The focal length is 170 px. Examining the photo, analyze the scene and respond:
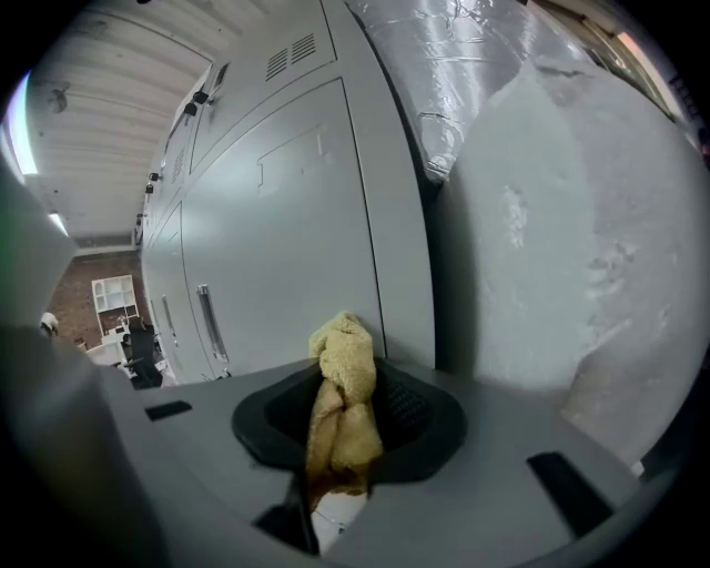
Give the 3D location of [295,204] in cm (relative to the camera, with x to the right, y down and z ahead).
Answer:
(-4.2, -5.2, 10.9)

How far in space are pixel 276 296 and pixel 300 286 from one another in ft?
0.086

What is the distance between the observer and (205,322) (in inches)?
7.26

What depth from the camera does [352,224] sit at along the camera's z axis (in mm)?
98

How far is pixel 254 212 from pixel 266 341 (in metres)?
0.115

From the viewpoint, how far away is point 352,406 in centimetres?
7.7

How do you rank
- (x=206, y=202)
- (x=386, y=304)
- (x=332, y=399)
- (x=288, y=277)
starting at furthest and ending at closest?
(x=206, y=202) → (x=288, y=277) → (x=386, y=304) → (x=332, y=399)

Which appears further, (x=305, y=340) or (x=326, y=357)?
(x=305, y=340)

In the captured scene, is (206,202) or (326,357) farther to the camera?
(206,202)

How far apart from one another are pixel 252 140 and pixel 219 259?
125mm

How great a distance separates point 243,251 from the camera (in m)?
0.134

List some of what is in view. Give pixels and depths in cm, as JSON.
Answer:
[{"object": "door", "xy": [282, 244], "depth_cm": 11.7}, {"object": "bunched cloth", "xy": [342, 392], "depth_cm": 8.1}]

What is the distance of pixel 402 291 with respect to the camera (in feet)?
0.307

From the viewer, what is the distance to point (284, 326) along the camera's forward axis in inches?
5.04

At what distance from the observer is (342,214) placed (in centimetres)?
9.9

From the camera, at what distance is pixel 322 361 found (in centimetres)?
9.2

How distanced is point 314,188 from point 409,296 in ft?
0.303

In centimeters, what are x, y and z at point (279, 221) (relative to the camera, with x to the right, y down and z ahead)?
(-5.7, -4.3, 11.6)
